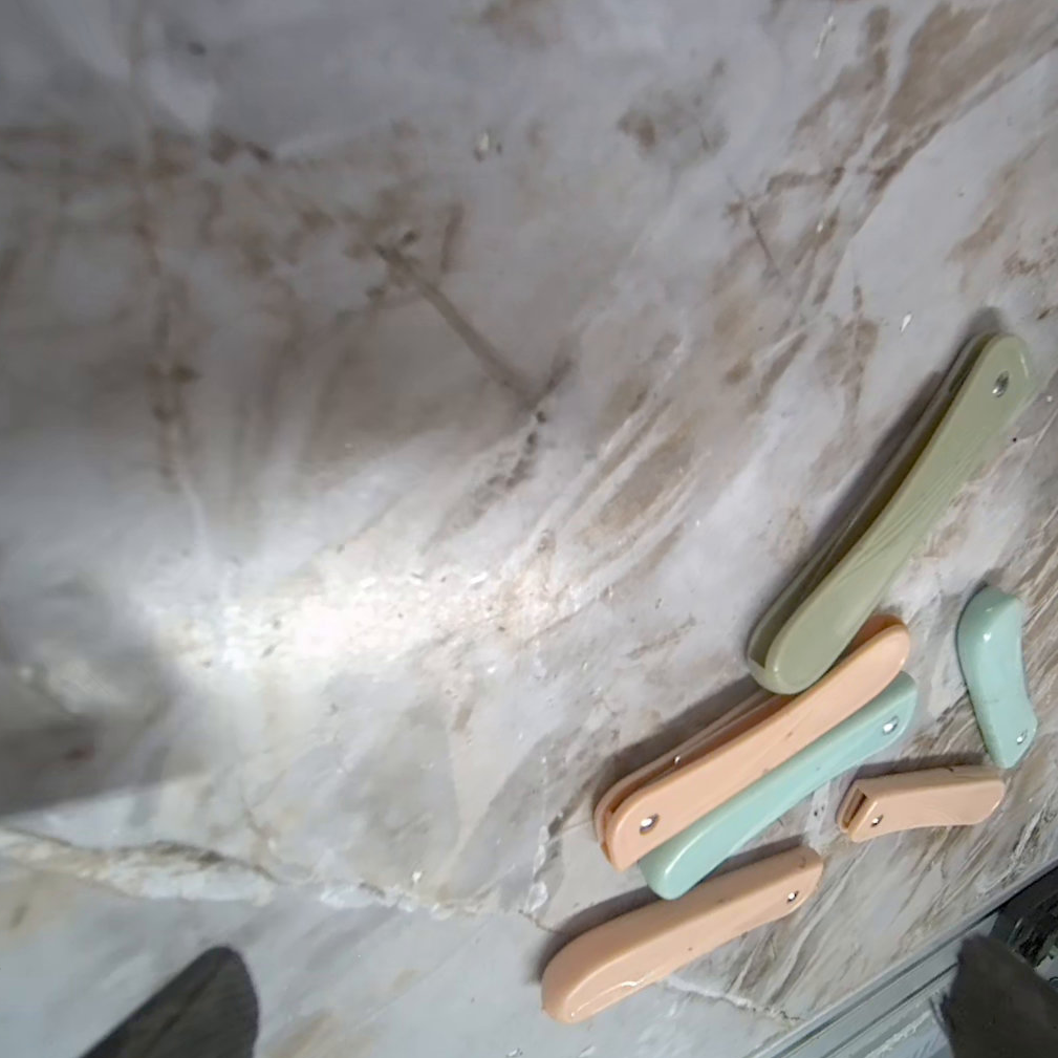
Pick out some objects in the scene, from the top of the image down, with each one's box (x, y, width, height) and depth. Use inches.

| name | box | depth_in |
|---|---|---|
| curved mint plastic piece | [956, 585, 82, 184] | 8.6 |
| mint green plastic handle | [641, 672, 278, 228] | 7.0 |
| orange plastic handle | [839, 766, 166, 76] | 9.0 |
| orange plastic handle | [542, 847, 281, 176] | 7.1 |

